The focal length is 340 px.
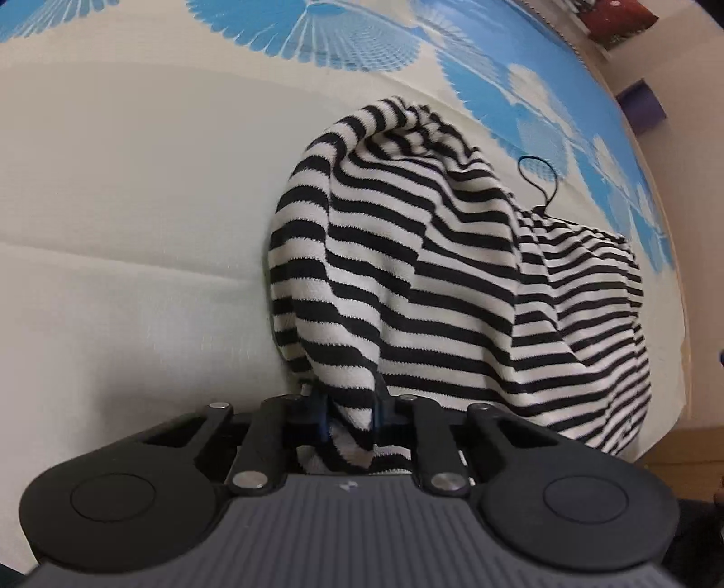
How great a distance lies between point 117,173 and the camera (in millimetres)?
151

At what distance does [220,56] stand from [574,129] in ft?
2.09

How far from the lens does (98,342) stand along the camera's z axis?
13.4cm

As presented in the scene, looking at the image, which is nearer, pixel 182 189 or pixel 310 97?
pixel 182 189

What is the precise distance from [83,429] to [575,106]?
3.090 ft

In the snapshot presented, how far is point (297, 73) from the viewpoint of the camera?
0.730ft

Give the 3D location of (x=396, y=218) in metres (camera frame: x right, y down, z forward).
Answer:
(0.023, -0.047, 0.181)

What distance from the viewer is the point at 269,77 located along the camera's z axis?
0.688 feet

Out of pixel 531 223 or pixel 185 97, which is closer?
pixel 185 97

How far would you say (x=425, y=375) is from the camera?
7.11 inches

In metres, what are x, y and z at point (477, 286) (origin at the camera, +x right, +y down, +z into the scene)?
(0.072, -0.010, 0.189)

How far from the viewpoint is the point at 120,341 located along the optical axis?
0.460ft

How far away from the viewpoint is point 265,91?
0.676 ft

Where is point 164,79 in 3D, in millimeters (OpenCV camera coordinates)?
(-134, -159, 171)

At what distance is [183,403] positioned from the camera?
0.15 metres

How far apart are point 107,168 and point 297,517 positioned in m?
0.20

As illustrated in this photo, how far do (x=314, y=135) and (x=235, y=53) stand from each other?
104mm

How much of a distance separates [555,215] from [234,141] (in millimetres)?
364

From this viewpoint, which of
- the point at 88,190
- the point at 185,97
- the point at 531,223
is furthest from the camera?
the point at 531,223

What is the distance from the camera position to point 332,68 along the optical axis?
24.1cm

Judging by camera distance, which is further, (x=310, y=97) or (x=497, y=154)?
(x=497, y=154)

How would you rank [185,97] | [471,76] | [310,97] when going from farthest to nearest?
[471,76] > [310,97] > [185,97]

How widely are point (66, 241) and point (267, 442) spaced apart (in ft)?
0.53
